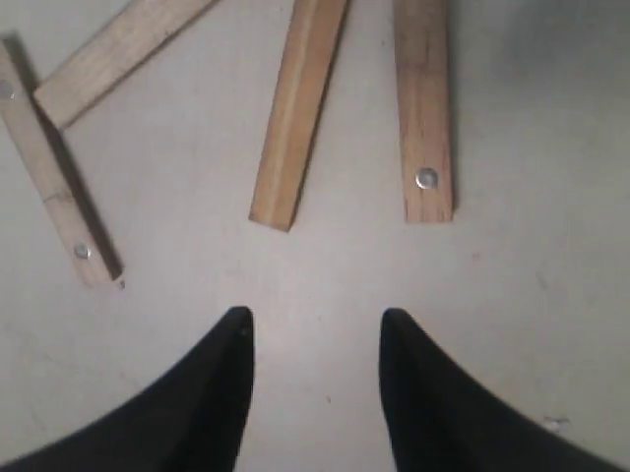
I need to move sideways to line up with the slanted stick at x=119, y=50, and the move is 7.8cm left.
The Euclidean distance from the gripper fingertips to the plain stick at x=300, y=109 is 9.9cm.
To aim directly at the slanted stick at x=119, y=50, the end effector must shift, in its own camera frame, up.
The along-axis distance from the fingertips to the slanted stick at x=119, y=50 works out to 10.2cm.
